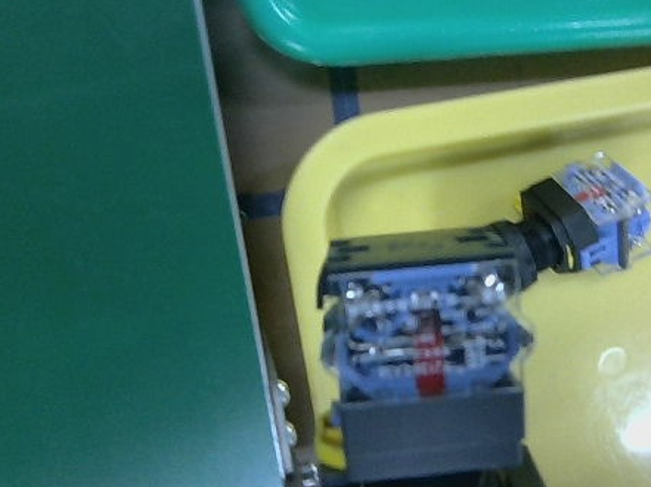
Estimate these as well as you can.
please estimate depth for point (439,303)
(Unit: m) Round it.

Point (439,303) sits about 0.12 m away.

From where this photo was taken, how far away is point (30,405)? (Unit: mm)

Looks like 187 mm.

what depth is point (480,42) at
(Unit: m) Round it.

Approximately 0.23 m.

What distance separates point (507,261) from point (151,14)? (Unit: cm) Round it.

Just about 10 cm.

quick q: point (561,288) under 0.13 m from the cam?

no

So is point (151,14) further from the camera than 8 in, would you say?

no

